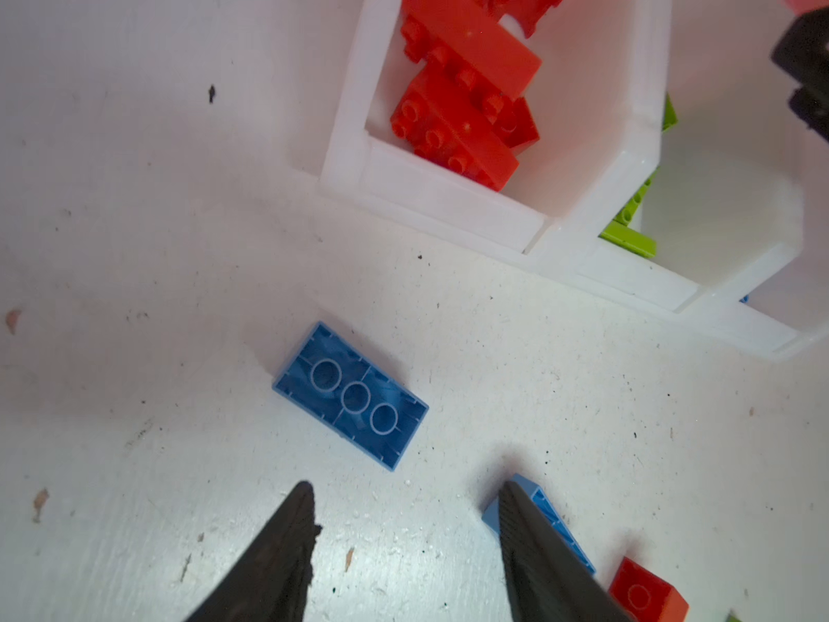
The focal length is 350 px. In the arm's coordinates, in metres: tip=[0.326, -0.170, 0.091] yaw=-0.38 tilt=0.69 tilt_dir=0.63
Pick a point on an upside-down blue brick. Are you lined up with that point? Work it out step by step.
Upside-down blue brick: at (351, 395)
Spot straight below the gripper: (335, 435)
Error right in the image ≈ 0.002 m
Error up in the image ≈ 0.020 m
Image right, in the arm's axes = (cos(yaw), sin(yaw)) = (cos(-0.38), sin(-0.38)) = (0.929, -0.371)
Image up, in the arm's axes = (-sin(yaw), cos(yaw)) = (0.371, 0.929)
Move = error right · image right + error up · image up = 0.002 · (0.929, -0.371) + 0.020 · (0.371, 0.929) = (0.009, 0.018) m
Target = tip + move = (0.326, -0.170) + (0.009, 0.018) = (0.335, -0.152) m
Distance to move = √(0.009² + 0.018²) = 0.02012 m
Lined up (within 0.02 m)? 0.02012 ≥ 0.02, so no
